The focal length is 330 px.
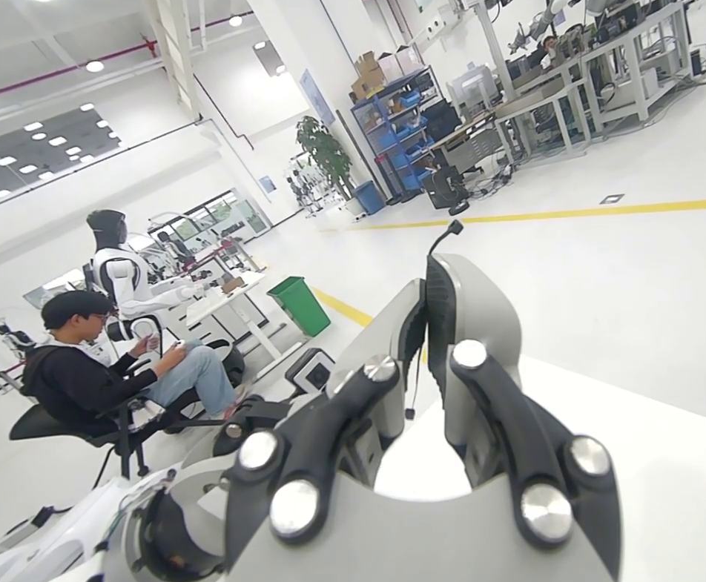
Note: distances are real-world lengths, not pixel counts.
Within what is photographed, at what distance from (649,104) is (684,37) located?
1.045m

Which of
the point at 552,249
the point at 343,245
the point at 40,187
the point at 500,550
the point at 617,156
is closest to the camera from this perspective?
the point at 500,550

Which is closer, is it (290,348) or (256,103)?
(290,348)

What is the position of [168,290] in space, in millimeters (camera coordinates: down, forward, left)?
(-21, 2697, 1254)

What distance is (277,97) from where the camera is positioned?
279.31 inches

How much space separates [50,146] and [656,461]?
28.024 feet

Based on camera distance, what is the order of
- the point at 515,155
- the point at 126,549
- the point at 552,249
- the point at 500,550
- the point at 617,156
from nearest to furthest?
the point at 500,550 < the point at 126,549 < the point at 552,249 < the point at 617,156 < the point at 515,155

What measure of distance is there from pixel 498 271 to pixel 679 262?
3.096 ft

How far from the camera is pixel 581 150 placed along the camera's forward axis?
2.797 meters

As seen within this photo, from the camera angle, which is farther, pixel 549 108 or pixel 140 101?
pixel 140 101

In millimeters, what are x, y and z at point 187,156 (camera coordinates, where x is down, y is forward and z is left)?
(-2604, 7030, 3017)

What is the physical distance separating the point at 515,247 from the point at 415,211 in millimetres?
2392

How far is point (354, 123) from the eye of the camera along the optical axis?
17.068ft

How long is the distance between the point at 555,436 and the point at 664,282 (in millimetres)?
1671

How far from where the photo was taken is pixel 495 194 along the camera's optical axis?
3216 millimetres

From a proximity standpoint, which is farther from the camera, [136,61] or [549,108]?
[136,61]

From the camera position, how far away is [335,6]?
4822mm

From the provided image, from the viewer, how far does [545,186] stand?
2.651 meters

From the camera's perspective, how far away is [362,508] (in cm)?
6.3

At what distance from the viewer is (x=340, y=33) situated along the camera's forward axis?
490.3 cm

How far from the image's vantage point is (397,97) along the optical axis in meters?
4.819

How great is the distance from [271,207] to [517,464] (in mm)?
7698

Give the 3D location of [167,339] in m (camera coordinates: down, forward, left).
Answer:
(0.312, 2.547, 1.183)
